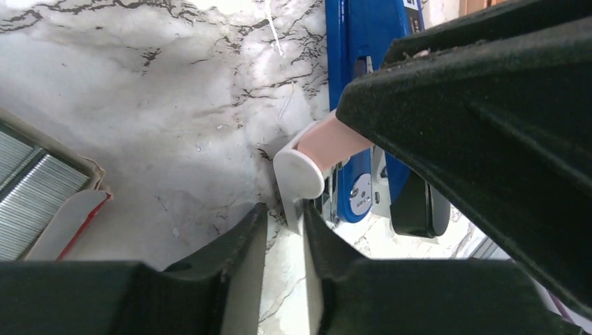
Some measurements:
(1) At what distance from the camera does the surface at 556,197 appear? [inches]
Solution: 2.6 in.
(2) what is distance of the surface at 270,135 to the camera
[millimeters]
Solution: 147 mm.
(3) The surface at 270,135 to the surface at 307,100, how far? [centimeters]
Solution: 3.0 cm.
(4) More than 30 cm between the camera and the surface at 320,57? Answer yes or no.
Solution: No.
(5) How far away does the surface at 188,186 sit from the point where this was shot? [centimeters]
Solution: 12.3 cm.
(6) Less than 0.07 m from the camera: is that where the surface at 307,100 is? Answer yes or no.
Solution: No.
